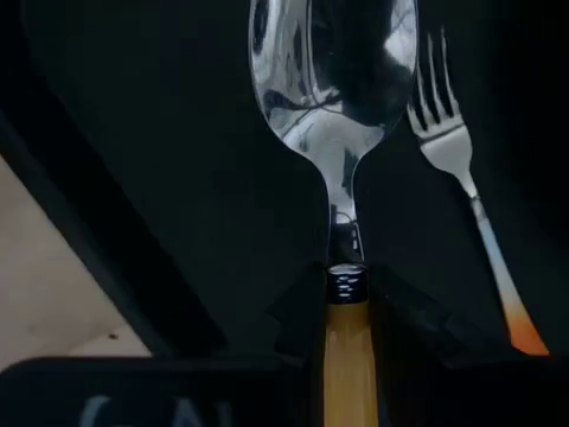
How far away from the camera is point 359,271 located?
0.097 m

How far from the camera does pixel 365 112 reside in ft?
0.329

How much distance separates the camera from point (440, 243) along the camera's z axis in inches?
6.54

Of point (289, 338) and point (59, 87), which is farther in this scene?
point (59, 87)

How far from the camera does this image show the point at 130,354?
181mm

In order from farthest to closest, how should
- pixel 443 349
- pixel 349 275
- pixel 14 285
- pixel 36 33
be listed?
pixel 14 285 > pixel 36 33 > pixel 349 275 > pixel 443 349

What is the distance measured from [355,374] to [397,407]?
2.4 cm

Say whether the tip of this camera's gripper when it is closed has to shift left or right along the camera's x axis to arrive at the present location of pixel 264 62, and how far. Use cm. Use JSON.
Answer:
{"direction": "left", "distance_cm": 2.4}

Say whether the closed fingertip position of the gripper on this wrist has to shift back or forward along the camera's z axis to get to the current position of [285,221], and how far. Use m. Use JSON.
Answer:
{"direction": "forward", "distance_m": 0.058}

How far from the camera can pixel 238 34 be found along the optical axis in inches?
5.91

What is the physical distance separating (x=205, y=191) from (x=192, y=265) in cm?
3.3

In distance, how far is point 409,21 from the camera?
0.098m

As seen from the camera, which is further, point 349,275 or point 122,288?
point 122,288

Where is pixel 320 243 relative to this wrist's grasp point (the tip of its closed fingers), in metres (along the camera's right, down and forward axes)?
(-0.003, -0.007, 0.060)

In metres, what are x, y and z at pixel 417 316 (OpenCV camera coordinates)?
(0.025, 0.019, 0.070)

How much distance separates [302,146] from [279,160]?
2.29 inches

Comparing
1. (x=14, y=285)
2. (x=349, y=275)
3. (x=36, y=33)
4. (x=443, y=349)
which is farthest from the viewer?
(x=14, y=285)

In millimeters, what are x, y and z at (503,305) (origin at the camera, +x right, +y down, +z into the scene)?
(103, 43, 172)

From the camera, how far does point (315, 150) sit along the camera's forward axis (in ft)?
0.337

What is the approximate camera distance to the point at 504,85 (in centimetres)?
15.1

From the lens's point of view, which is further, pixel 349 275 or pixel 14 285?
pixel 14 285

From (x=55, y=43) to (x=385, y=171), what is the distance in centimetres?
13.7

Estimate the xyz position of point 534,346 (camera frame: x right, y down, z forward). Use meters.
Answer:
(0.122, 0.065, 0.177)

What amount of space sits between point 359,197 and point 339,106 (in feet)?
0.225

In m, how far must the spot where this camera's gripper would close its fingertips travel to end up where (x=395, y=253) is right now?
0.067

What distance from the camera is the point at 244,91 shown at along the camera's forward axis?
155 mm

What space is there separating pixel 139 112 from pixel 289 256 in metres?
0.085
